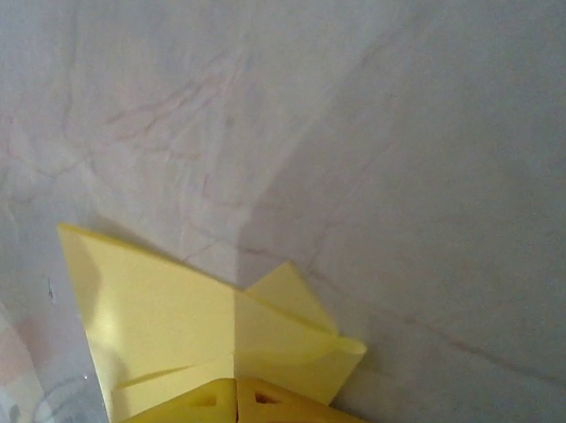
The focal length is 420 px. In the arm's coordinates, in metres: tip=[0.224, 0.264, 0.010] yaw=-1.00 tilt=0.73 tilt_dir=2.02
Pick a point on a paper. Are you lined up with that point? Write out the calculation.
Paper: pixel (167, 307)
Where the gripper would land, going straight down: (242, 396)
Offset right in the image ≈ -0.022 m
Offset up in the image ≈ 0.015 m
Image right, in the arm's axes = (cos(yaw), sin(yaw)) = (cos(-1.00), sin(-1.00)) = (0.540, -0.841)
Image up, in the arm's axes = (-sin(yaw), cos(yaw)) = (0.841, 0.540)
Move = offset right × image right + offset up × image up = -0.022 × (0.540, -0.841) + 0.015 × (0.841, 0.540) = (0.001, 0.027) m
Target = tip + move = (0.224, 0.264) + (0.001, 0.027) = (0.225, 0.291) m
Distance to move = √(0.001² + 0.027²) = 0.027 m
Lined up (within 0.02 m)? 0.027 ≥ 0.02, so no
